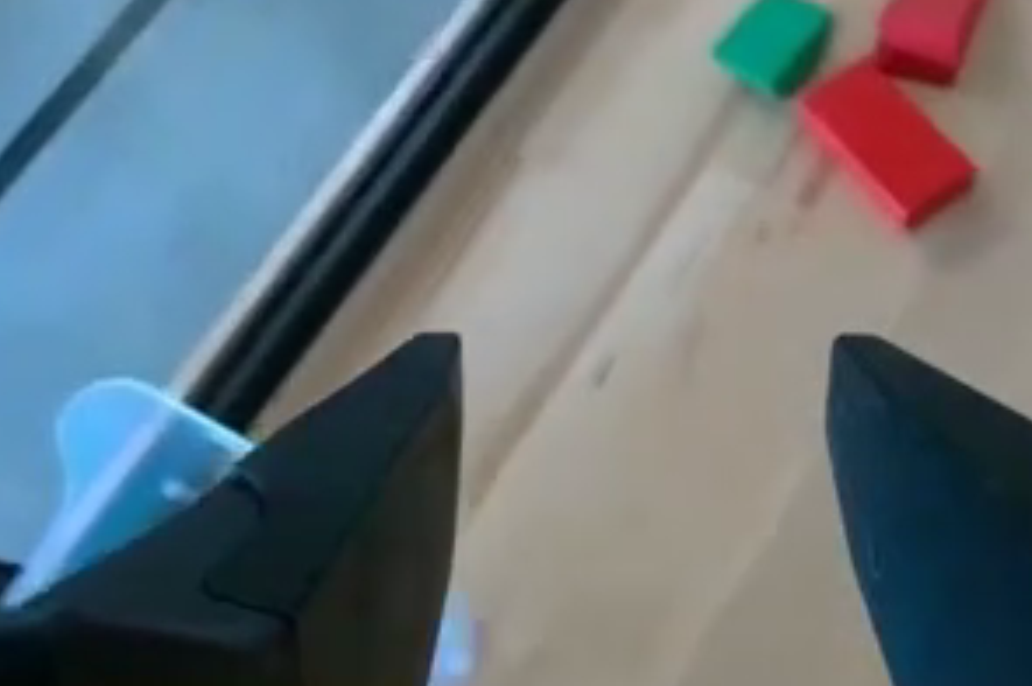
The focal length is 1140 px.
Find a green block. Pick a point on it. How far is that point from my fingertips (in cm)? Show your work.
Where the fingertips would meet: pixel (665, 395), depth ≈ 11.0 cm
Green block: pixel (774, 40), depth ≈ 41.8 cm
Ahead = object depth - fingertip depth = 41.8 - 11.0 = 30.8 cm
Right of the fingertips ≈ 6.9 cm
Down from the fingertips ≈ -7.7 cm
Distance = sqrt(ahead^2 + right^2 + down^2) = sqrt(30.8^2 + 6.9^2 + (-7.7)^2) = 32.5 cm
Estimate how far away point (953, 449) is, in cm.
8.2
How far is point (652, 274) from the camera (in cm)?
40.9
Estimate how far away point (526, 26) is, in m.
0.476
